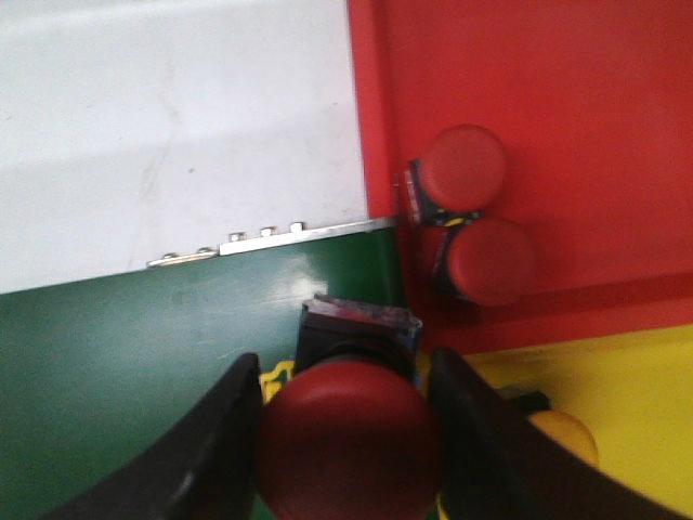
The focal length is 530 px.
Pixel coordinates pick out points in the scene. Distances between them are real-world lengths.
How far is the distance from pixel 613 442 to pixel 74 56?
0.38m

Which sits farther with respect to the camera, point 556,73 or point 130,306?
point 556,73

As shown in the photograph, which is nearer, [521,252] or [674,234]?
[521,252]

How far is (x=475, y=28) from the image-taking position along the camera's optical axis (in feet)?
1.02

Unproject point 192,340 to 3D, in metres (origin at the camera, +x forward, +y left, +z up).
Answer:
(0.235, 0.066, -0.041)

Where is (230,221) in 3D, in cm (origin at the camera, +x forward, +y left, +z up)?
(30.8, 6.5, 1.5)

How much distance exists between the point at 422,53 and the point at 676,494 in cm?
28.3

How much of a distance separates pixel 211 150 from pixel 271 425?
0.24m

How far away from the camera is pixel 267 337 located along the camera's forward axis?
0.770 feet

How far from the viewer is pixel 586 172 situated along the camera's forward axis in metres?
0.30

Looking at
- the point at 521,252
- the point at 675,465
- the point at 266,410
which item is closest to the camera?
the point at 266,410

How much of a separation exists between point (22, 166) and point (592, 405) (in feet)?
1.15

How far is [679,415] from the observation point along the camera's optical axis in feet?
0.97

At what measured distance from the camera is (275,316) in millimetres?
235

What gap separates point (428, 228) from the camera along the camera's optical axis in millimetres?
298

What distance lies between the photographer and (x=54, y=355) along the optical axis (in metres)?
0.23

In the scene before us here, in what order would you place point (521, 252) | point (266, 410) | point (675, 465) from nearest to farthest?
1. point (266, 410)
2. point (521, 252)
3. point (675, 465)

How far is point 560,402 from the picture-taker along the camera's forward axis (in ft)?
0.97

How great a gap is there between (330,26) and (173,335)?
0.647 feet

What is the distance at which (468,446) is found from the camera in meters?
0.09

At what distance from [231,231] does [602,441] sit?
23.7 centimetres

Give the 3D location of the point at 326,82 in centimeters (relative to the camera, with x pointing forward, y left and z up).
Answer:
(31.2, 1.0, 9.6)

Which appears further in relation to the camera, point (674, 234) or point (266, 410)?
point (674, 234)
